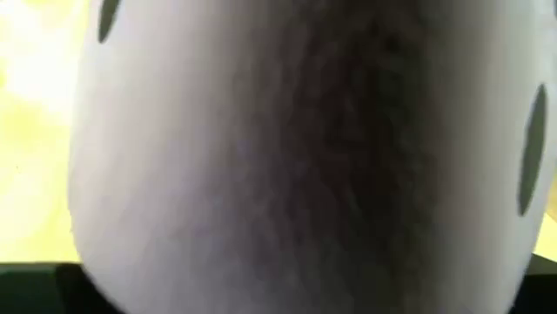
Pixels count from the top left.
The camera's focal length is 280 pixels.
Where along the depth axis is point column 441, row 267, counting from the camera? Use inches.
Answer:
2.2 inches.
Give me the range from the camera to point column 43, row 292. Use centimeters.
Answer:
3.6 centimeters.
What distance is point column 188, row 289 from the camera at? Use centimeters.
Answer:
5.4 centimeters.
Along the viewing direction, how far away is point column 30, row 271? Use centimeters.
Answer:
3.6 centimeters.
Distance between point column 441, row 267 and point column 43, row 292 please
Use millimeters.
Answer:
65 millimeters.
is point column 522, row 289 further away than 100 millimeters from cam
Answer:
No.
